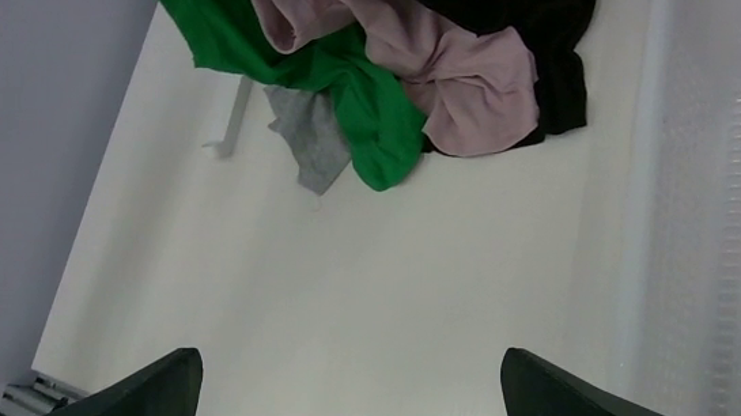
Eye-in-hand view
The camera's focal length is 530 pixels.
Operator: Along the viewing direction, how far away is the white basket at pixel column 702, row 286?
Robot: about 36.4 cm
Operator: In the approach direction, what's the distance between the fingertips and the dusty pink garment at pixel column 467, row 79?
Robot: about 38.6 cm
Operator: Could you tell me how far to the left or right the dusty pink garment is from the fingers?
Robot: right: 10.6 cm
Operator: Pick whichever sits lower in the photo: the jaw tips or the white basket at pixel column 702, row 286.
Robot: the jaw tips
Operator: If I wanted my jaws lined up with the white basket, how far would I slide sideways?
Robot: right: 24.1 cm
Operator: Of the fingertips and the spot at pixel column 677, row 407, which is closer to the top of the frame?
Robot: the fingertips
